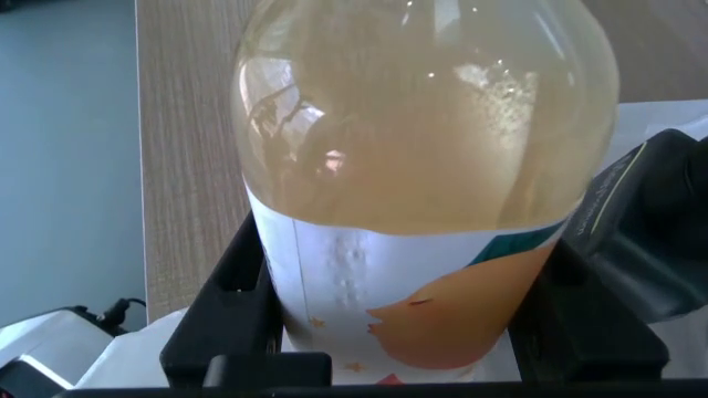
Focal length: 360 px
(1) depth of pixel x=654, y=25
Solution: About 25.7 cm
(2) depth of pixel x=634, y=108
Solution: About 20.9 cm
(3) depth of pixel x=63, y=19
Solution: About 102.6 cm
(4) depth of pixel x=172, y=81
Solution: About 20.9 cm
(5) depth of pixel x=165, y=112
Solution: About 20.0 cm
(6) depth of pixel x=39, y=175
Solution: About 82.0 cm
